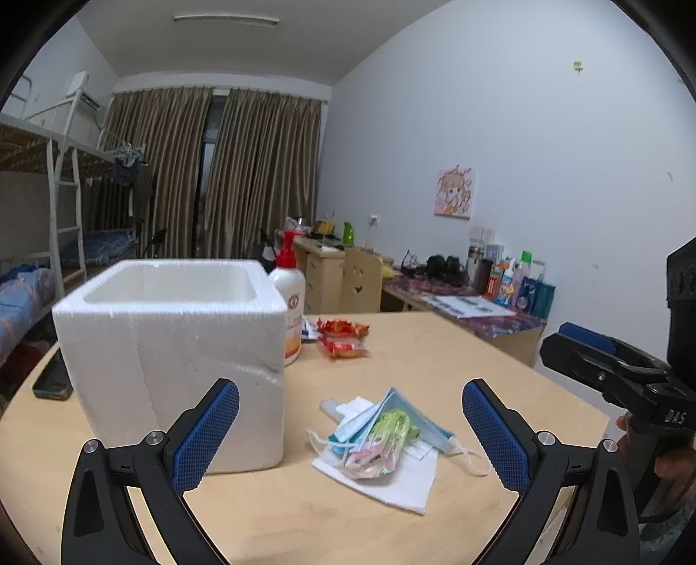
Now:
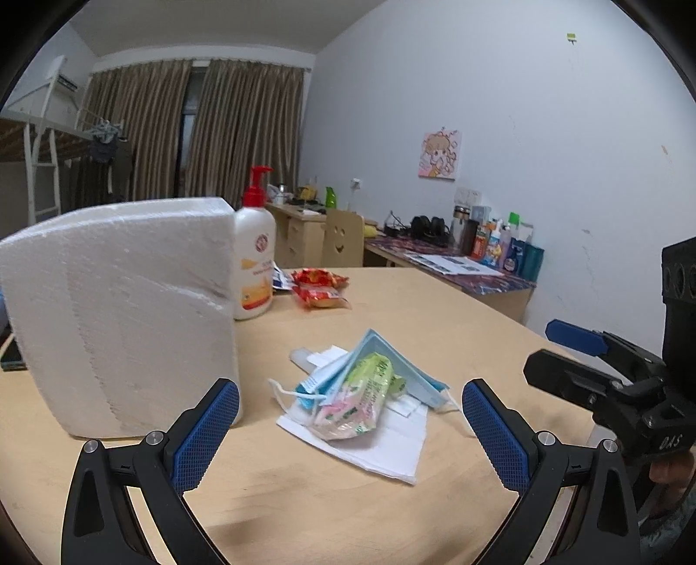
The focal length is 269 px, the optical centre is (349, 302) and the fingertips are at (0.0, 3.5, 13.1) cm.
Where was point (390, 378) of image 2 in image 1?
[408, 429]
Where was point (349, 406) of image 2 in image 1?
[374, 453]
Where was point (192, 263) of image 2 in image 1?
[254, 348]
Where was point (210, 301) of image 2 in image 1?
[268, 376]
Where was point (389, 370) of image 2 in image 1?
[407, 423]
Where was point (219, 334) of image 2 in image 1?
[274, 403]
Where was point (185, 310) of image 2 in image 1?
[246, 382]
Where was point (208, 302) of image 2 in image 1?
[266, 377]
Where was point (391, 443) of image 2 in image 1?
[407, 481]
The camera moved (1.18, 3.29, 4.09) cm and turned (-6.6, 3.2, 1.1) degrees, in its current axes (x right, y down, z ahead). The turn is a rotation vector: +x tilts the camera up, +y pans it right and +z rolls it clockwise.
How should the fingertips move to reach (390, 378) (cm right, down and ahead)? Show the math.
Match in image 1: (408, 429)
Lens distortion: too large to triangulate
Depth: about 20.2 cm
Right of the camera: about 3.2 cm
Down from the camera: about 5.9 cm
From the fingertips = (right, down, depth) - fingertips = (3.2, 5.9, 20.2) - (0.0, 3.5, 13.1) = (3.2, 2.4, 7.1) cm
Between the fingers? no
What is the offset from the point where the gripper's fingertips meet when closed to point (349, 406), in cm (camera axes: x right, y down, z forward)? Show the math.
Match in image 1: (374, 453)
Lens distortion: too large to triangulate
Depth: about 17.9 cm
Right of the camera: about 0.0 cm
Down from the camera: about 7.3 cm
From the fingertips = (right, down, depth) - fingertips = (0.0, 7.3, 17.9) - (0.0, 3.5, 13.1) = (0.0, 3.8, 4.8) cm
Between the fingers? no
